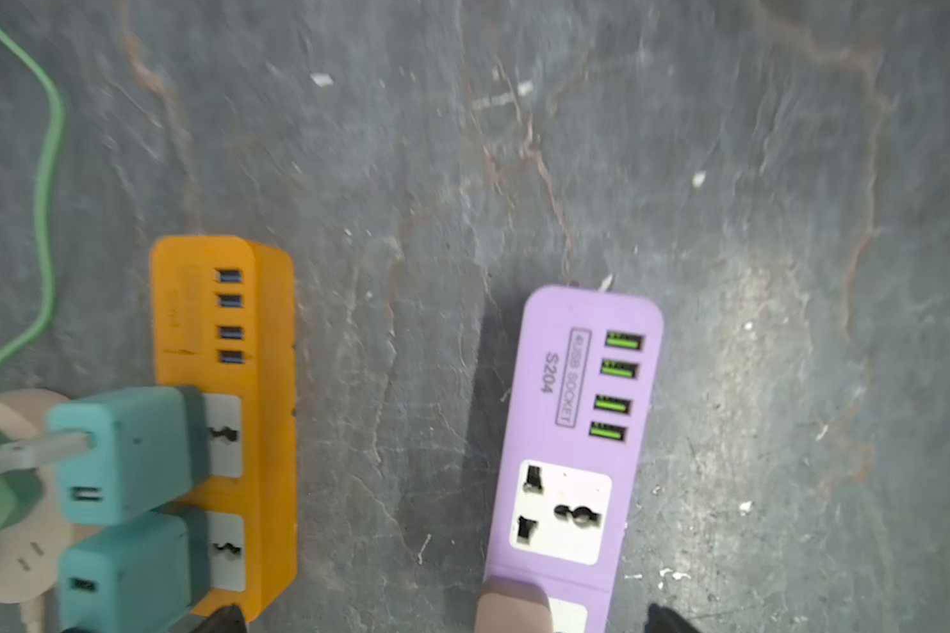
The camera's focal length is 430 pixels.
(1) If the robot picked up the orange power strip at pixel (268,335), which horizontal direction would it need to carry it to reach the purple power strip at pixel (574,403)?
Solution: right
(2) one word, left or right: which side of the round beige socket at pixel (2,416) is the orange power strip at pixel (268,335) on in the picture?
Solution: right
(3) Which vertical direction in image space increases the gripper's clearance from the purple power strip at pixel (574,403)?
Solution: down
